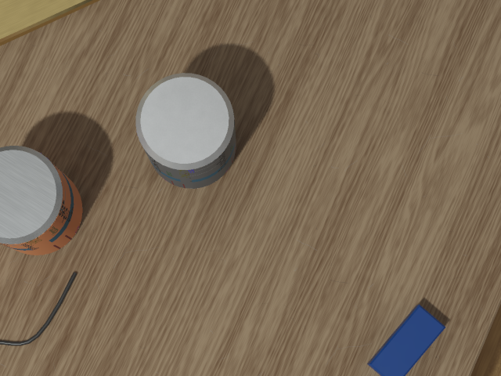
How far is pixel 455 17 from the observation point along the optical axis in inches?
38.46

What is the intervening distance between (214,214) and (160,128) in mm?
127

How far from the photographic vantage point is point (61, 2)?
96.6 centimetres

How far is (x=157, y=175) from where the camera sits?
95.8 centimetres

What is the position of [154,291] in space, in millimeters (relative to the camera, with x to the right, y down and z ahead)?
(-79, 86, 945)

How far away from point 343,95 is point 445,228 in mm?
141

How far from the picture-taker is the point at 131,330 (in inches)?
37.02

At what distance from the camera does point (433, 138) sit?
96.3 centimetres

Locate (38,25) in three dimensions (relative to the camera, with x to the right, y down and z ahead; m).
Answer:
(-0.179, -0.137, 0.967)

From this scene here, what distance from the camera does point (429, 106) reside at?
966 mm

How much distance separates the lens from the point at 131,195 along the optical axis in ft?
3.14

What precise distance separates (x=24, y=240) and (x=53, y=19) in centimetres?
22.2

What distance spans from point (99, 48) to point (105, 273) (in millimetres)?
191

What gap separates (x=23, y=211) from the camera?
0.84 meters

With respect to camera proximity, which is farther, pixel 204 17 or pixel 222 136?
pixel 204 17

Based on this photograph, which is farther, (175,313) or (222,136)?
(175,313)

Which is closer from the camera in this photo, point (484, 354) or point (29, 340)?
point (29, 340)
